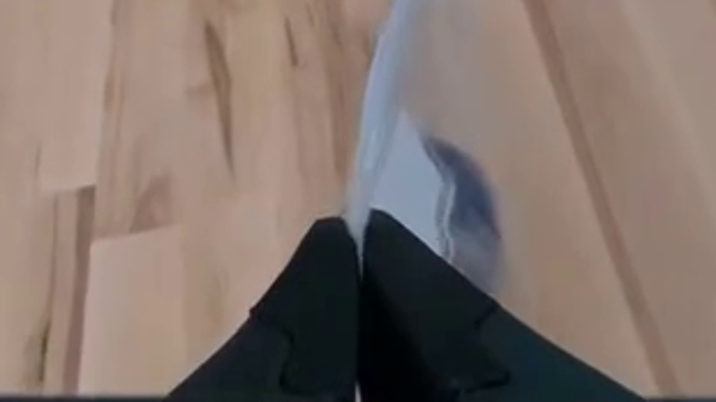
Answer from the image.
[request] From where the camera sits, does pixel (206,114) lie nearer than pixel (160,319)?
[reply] No
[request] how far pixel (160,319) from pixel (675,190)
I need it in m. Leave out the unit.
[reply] 0.220
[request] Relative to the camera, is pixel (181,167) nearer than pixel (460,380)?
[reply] No
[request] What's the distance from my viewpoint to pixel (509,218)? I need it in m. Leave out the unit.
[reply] 0.321
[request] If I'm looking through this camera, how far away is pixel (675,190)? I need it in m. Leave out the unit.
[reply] 0.314
